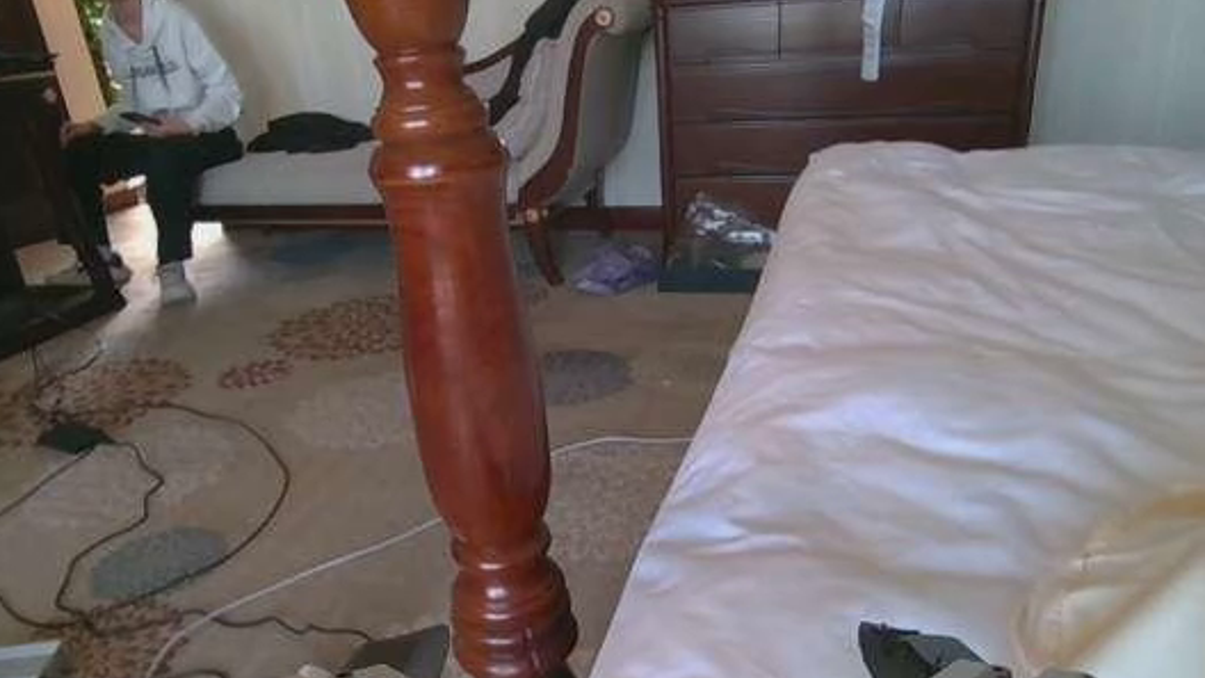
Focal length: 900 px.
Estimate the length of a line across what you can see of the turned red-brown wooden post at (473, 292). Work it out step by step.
True size: about 7.5 cm
Endpoints: (403, 304), (515, 285)
Size in pixels = sqrt((515 - 403)^2 + (304 - 285)^2) = 114 px
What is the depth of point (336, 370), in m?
2.463
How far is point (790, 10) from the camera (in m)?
2.721
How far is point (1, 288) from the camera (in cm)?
290.5
